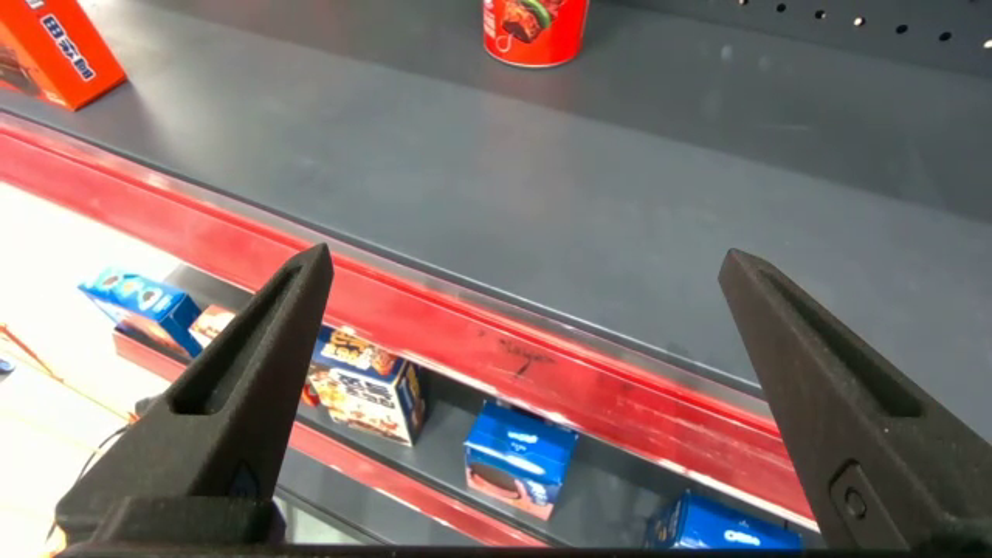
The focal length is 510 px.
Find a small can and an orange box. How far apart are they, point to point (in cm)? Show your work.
Small can: at (532, 28), depth ≈ 29.9 cm
Orange box: at (59, 67), depth ≈ 26.3 cm
Offset in the image plane ≈ 25.3 cm
Depth offset = 29.9 - 26.3 = 3.6 cm
Total distance = sqrt(offset in the image plane^2 + depth offset^2) = sqrt(25.3^2 + 3.6^2) = 25.6 cm
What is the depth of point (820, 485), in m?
0.09
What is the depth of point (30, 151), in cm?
28.1
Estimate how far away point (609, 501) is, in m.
0.53
